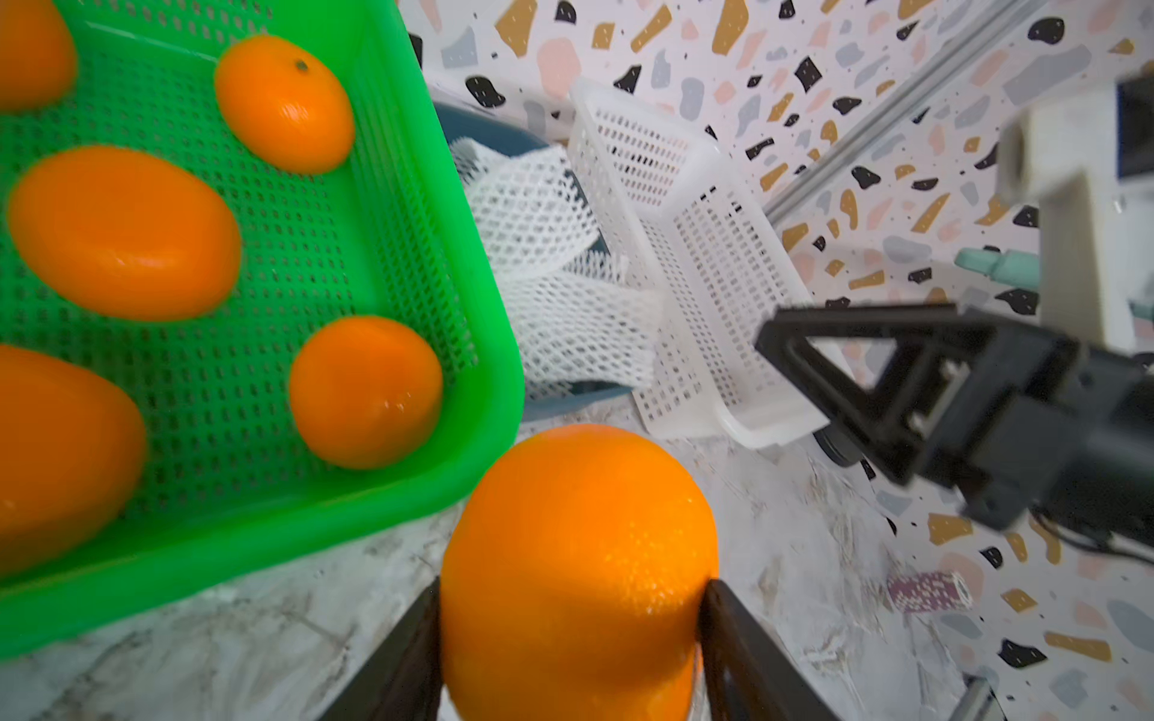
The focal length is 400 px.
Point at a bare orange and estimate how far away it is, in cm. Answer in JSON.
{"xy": [282, 98], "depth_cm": 24.4}
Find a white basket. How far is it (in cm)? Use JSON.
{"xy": [679, 214], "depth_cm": 52.4}
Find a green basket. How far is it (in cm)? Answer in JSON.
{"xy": [362, 238], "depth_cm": 28.8}
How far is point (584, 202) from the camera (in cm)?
29.7
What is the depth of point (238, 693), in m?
0.176
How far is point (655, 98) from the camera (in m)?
0.512
